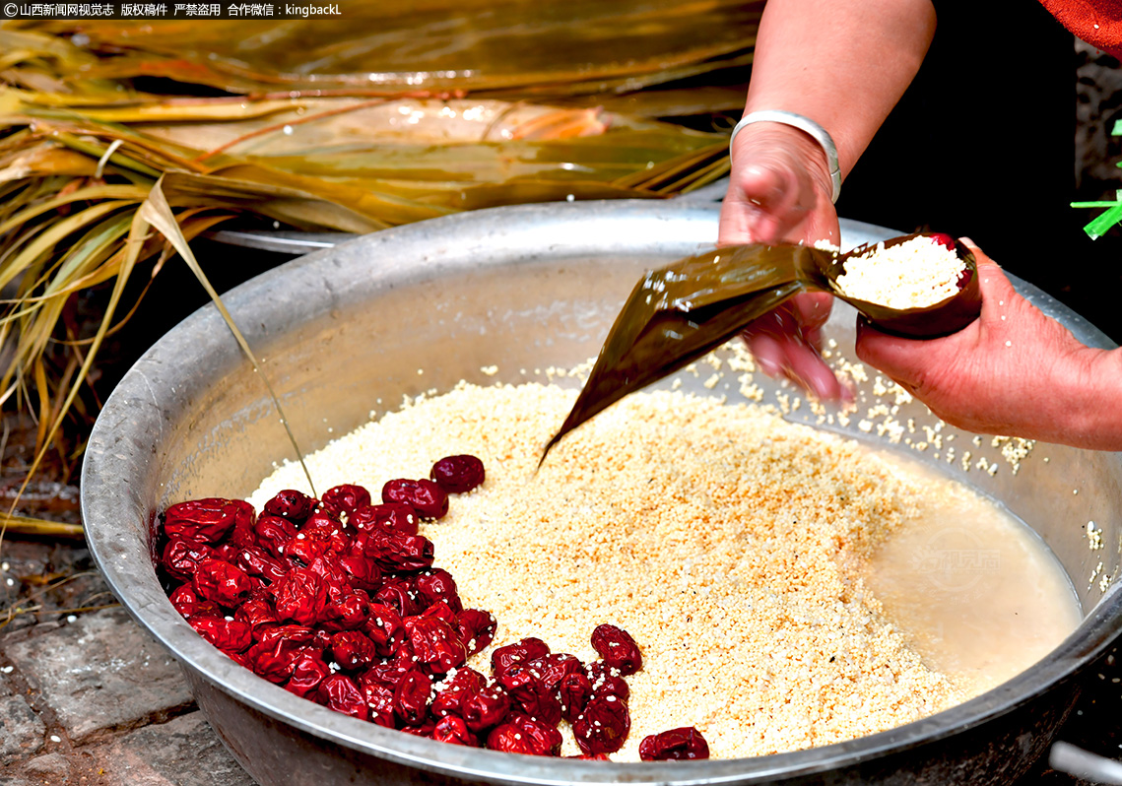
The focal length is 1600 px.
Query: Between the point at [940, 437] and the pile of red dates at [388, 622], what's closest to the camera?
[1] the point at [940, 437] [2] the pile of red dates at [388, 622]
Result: [2] the pile of red dates at [388, 622]
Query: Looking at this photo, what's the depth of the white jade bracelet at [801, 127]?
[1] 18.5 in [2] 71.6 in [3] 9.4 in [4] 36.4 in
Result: [4] 36.4 in
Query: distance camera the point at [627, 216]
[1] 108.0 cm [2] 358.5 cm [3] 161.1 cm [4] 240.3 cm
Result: [1] 108.0 cm
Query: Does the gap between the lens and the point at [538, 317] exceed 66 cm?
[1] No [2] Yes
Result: [2] Yes
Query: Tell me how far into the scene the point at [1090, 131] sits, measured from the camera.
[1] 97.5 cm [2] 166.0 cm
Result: [1] 97.5 cm
